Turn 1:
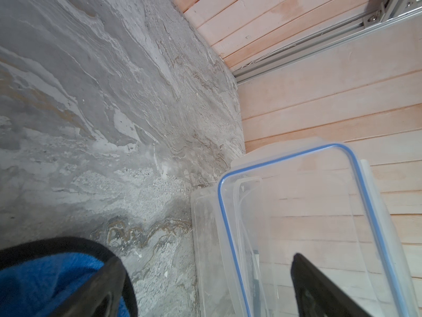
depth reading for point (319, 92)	51.3 cm
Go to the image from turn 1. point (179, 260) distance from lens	22.2 cm
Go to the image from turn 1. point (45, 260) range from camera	8.8 cm
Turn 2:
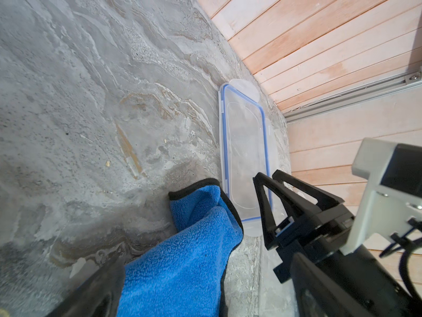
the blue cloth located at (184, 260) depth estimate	14.1 cm
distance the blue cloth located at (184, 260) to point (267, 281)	30.2 cm
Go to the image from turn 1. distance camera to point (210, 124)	35.1 cm
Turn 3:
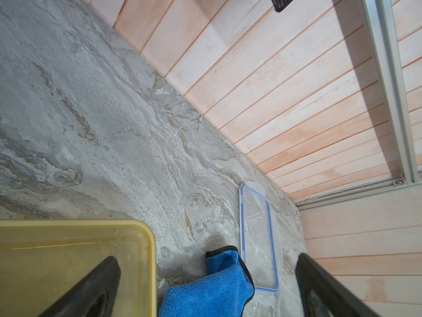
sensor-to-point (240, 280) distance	28.0 cm
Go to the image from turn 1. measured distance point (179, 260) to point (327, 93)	54.4 cm
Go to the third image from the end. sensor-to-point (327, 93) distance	50.5 cm
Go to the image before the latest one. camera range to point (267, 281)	35.9 cm
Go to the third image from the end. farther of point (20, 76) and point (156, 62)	Point (156, 62)
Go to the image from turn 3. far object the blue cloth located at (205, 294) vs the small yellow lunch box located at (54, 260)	The blue cloth
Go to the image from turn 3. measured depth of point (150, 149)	31.7 cm
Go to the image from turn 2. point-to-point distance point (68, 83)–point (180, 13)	20.4 cm
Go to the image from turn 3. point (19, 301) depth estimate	15.3 cm
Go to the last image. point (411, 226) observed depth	58.0 cm
